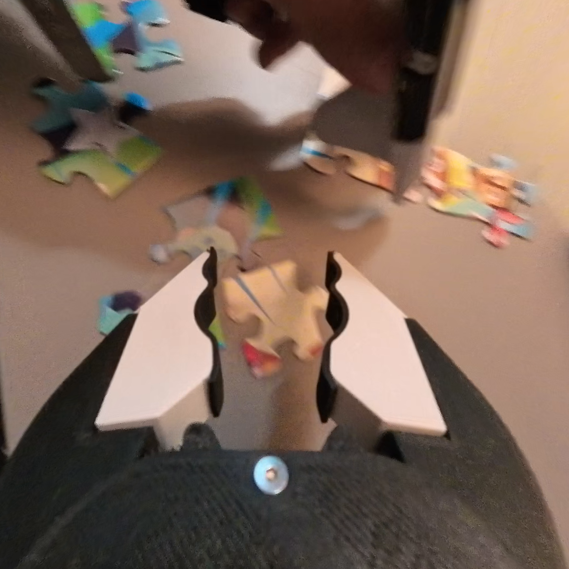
From the lens, pixel [162, 49] is about 170 millimetres away.
The range from the camera to pixel [37, 161] is 148 millimetres.
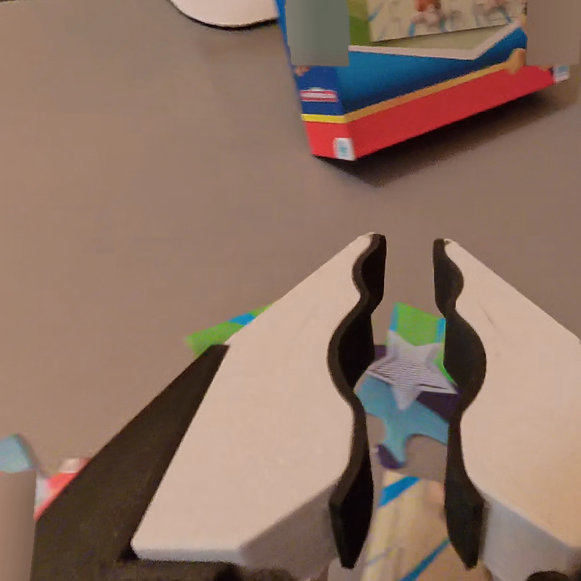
From the lens, pixel [48, 146] is about 290 millimetres away.
The range from the camera to pixel [229, 316] is 240 millimetres.
